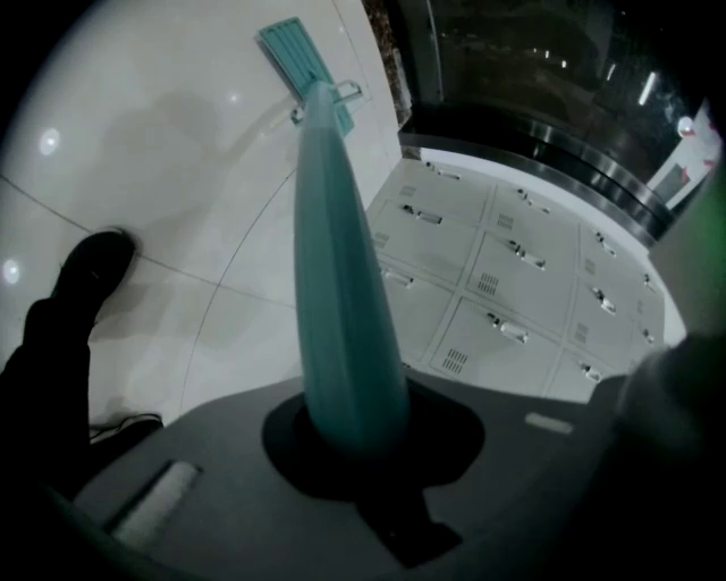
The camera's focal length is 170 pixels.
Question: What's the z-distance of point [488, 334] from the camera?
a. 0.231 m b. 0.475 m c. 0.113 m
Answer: b.

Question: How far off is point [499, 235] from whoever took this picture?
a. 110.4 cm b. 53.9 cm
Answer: b.

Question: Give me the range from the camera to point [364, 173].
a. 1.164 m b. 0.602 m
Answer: b.

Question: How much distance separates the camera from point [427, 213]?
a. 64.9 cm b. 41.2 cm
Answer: a.

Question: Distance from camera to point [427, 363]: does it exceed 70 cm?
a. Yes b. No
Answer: b.

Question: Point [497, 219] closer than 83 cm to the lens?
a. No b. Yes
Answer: b.

